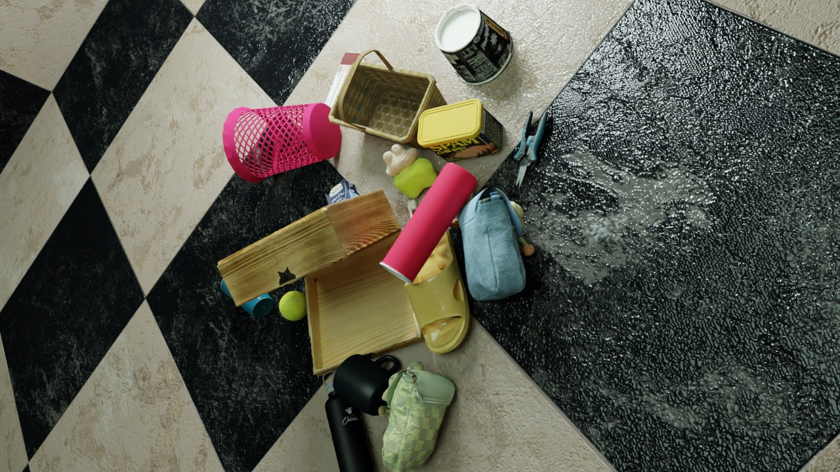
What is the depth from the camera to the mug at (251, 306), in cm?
141.0
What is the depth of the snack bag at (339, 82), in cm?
146.6
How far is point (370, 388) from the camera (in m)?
1.09
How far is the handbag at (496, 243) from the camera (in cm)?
104.9
